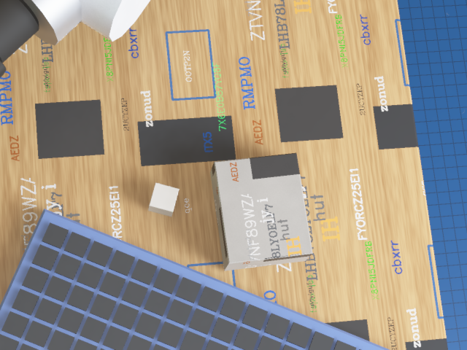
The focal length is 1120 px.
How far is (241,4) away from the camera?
97.4cm

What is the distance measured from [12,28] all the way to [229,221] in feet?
0.73

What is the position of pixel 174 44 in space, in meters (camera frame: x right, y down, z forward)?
(-0.050, -0.111, 0.958)

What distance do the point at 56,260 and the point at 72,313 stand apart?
4.4 centimetres

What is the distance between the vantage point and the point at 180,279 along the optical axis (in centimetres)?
89.5

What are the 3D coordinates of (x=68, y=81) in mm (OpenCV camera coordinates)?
(-138, -78, 940)

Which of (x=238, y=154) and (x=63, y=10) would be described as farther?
(x=238, y=154)

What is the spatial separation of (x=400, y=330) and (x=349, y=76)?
22.1 cm

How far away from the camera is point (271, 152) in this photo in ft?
3.10

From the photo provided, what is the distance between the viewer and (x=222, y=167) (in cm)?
89.9

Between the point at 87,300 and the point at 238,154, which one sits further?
the point at 238,154

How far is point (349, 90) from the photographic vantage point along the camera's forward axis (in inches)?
38.01

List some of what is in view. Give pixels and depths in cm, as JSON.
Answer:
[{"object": "box", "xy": [260, 211], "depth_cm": 89.3}]

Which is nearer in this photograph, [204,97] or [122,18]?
[122,18]

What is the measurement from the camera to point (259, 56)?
3.163ft

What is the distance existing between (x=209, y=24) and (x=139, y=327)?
26.9 centimetres

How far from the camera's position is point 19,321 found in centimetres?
87.0

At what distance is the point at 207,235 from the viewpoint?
920 millimetres
